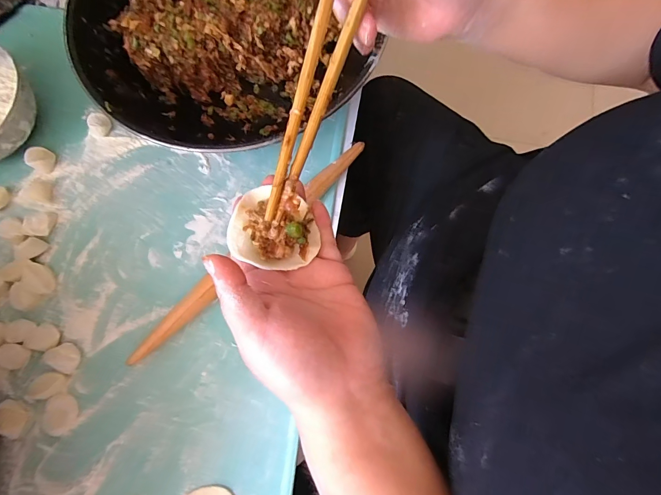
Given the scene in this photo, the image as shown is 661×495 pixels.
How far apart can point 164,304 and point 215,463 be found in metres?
0.17

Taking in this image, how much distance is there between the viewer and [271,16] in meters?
0.37

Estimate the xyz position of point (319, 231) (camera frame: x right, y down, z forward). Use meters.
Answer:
(-0.008, -0.011, 0.235)

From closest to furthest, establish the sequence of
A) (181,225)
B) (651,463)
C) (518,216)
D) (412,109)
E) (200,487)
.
(651,463) < (518,216) < (200,487) < (181,225) < (412,109)

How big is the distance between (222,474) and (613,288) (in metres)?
0.35

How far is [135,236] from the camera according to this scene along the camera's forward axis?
1.269 feet

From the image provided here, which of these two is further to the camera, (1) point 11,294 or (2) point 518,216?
(1) point 11,294

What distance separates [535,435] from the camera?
0.15 metres

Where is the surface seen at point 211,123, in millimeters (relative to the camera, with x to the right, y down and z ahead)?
(-136, -142, 405)

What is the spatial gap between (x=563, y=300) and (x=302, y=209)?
15.3 cm

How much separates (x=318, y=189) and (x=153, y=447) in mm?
305

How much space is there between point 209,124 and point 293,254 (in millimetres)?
258

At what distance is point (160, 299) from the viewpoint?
1.219ft

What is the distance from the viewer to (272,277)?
0.716 ft

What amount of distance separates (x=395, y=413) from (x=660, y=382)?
116 millimetres

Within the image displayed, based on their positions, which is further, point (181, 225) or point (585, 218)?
point (181, 225)

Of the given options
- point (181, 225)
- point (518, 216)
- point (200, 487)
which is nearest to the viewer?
point (518, 216)

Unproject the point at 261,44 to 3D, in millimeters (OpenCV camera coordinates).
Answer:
(-76, -224, 388)

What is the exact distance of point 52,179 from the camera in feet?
1.31

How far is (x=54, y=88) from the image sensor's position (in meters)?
0.44

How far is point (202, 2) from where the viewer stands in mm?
361

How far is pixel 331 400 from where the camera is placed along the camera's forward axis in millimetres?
178

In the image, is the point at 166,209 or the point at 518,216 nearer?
the point at 518,216
